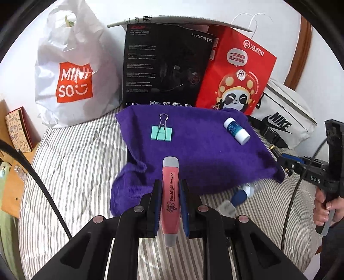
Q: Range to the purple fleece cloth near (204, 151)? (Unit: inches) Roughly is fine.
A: Along the camera's viewing axis, the purple fleece cloth near (204, 151) is 11 inches out.
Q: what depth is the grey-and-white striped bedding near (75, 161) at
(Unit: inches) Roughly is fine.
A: The grey-and-white striped bedding near (75, 161) lies at roughly 8 inches from the camera.
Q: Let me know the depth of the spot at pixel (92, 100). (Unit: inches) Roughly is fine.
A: The spot at pixel (92, 100) lies at roughly 9 inches from the camera.
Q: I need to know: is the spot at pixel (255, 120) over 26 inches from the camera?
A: No.
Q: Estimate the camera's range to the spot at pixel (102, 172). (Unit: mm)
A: Along the camera's viewing axis, the spot at pixel (102, 172) is 208 millimetres out.
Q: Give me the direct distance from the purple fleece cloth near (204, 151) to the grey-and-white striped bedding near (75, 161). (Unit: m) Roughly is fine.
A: Measured in 3D, the distance from the purple fleece cloth near (204, 151) to the grey-and-white striped bedding near (75, 161) is 0.27 metres.
